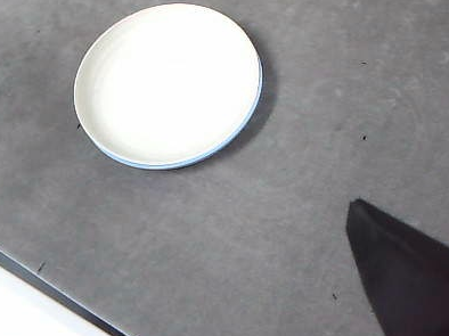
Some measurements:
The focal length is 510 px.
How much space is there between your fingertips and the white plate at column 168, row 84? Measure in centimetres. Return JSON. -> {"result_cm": 43.7}
